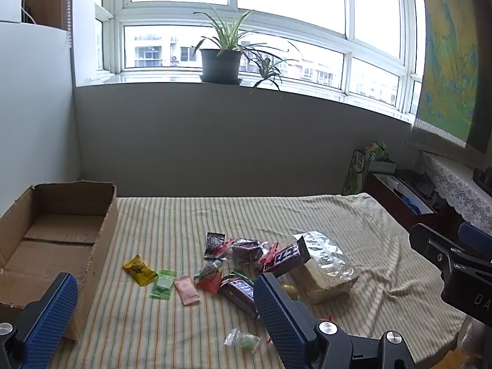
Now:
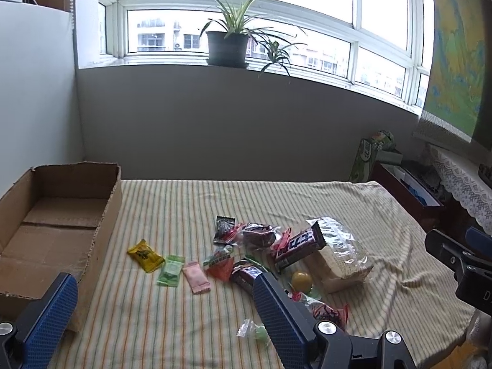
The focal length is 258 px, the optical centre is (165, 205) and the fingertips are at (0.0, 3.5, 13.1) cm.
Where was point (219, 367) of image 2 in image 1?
out of view
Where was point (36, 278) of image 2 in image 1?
[37, 290]
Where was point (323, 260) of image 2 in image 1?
[308, 272]
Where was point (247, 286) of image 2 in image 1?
[234, 298]
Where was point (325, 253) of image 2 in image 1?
[310, 266]
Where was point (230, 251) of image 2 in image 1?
[218, 265]
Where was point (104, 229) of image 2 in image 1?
[101, 245]
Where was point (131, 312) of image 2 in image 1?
[125, 322]
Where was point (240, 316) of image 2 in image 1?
[227, 326]
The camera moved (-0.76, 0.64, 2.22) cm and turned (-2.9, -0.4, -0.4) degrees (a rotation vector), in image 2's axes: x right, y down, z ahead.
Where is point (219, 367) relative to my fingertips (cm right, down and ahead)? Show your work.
Match in image 1: out of view, so can't triangulate
Depth: about 20.0 cm
Right of the camera: about 4.9 cm
Down from the camera: about 14.8 cm
Offset = (right, down, depth) - fingertips = (4.9, 14.8, 20.0) - (0.0, 3.5, 13.1) = (4.9, 11.3, 6.9) cm
Would the fingertips close on that exact spot? no
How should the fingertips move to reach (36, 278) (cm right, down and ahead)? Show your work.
Match in image 1: (37, 290)
Lens distortion: too large to triangulate
Depth: about 27.8 cm
Right of the camera: about -15.8 cm
Down from the camera: about 8.8 cm
Offset = (right, down, depth) - fingertips = (-15.8, 8.8, 27.8) - (0.0, 3.5, 13.1) = (-15.8, 5.3, 14.7) cm
Would the fingertips close on that exact spot? no
